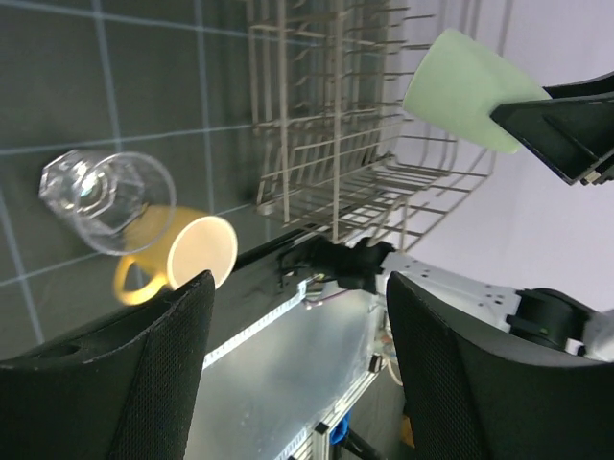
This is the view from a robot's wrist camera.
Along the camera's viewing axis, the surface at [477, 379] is 0.072m out.
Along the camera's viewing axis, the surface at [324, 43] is 0.579m out.
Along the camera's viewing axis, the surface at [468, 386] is 0.076m out.
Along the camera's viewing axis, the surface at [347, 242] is 0.736m out.
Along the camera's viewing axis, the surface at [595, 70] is 0.595m out.
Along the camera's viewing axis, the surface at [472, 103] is 0.302m out.
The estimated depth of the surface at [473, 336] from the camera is 0.084m.
